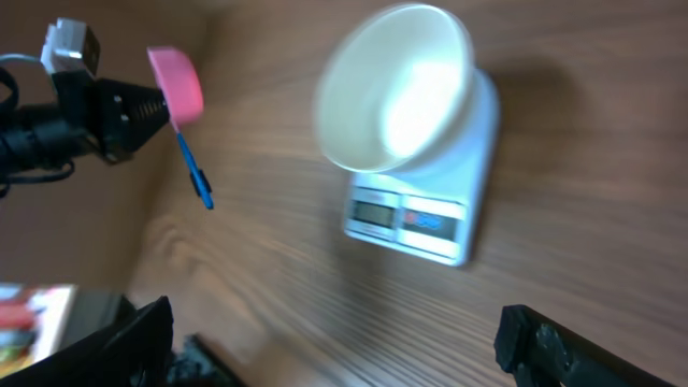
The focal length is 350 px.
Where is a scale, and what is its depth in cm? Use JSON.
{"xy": [412, 210], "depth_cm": 37.3}
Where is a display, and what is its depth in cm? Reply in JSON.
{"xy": [373, 214], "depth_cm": 40.8}
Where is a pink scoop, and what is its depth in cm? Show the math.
Location: (183, 84)
Endpoints: (166, 47), (191, 120)
Size in the image = sqrt((191 - 166)^2 + (120 - 47)^2) = 77 px
True size: about 7.2 cm
Depth = focal length * true size / size in the image = 350 * 7.2 / 77 = 32.7 cm
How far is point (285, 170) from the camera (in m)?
0.570
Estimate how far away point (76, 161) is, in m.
0.804
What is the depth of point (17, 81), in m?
0.712
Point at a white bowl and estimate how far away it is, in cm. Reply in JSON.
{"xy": [398, 76], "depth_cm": 39.8}
